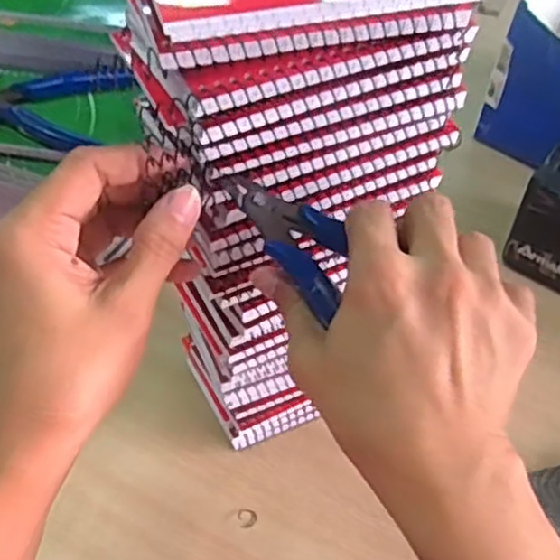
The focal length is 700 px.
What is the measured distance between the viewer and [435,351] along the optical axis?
0.24 metres

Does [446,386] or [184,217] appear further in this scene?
[184,217]

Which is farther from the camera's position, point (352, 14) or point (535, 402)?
point (535, 402)

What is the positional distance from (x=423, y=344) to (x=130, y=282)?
113mm

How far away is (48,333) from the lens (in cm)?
25.9

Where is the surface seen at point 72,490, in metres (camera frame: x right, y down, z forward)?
(-0.136, 0.139, 0.453)

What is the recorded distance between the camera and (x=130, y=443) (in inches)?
18.64

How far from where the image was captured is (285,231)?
296 mm

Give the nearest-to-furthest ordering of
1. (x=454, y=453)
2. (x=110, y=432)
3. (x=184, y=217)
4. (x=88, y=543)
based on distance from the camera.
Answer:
(x=454, y=453) < (x=184, y=217) < (x=88, y=543) < (x=110, y=432)

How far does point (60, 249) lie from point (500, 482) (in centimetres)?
18.2

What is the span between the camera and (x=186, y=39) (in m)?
0.28

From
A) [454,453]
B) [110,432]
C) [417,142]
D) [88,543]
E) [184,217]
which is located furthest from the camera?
[110,432]

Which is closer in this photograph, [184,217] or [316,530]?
[184,217]

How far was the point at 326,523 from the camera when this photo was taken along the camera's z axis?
1.418 feet

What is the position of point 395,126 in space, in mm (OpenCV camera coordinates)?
(54, -70, 333)

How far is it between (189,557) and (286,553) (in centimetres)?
6.0

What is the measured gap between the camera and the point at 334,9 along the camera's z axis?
28.8 centimetres

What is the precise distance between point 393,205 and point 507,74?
1.322 feet

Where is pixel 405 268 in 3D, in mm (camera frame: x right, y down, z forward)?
(44, -3, 247)

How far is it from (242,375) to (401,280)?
18.6cm

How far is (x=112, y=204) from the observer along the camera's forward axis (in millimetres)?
310

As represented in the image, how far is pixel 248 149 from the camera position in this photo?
0.30 meters

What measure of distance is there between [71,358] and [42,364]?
1.0 centimetres
